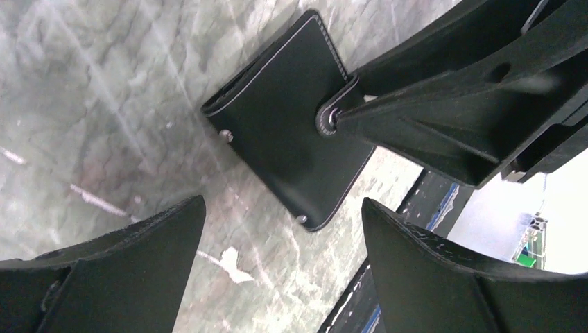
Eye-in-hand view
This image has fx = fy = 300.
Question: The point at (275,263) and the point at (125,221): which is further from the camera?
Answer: My answer is the point at (275,263).

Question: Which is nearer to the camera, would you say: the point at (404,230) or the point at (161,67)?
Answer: The point at (404,230), I think.

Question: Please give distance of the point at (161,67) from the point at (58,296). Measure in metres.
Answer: I'd say 0.096 metres.

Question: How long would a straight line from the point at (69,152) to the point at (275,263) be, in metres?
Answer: Estimated: 0.133 metres.

